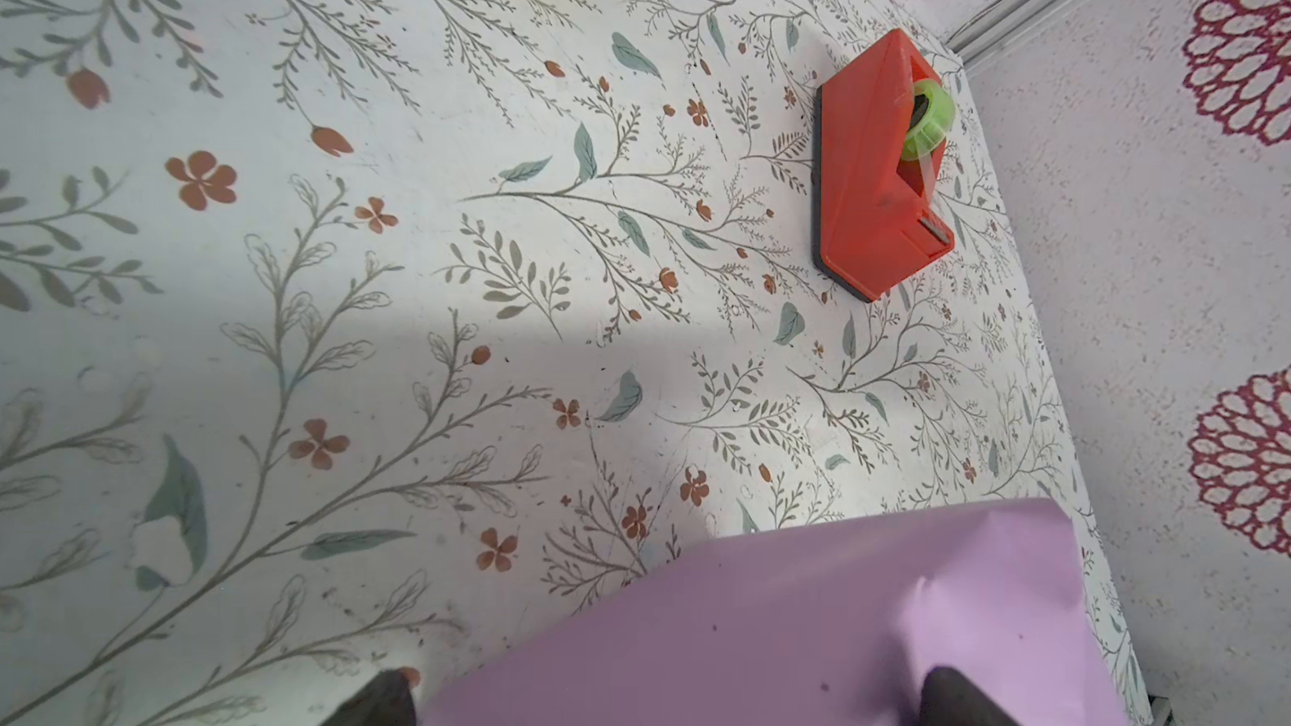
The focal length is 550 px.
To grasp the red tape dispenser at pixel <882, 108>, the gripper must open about 8cm.
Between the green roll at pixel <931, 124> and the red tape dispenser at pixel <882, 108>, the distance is 3cm.
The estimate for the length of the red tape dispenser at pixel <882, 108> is 16cm.
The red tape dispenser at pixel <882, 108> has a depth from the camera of 35cm.
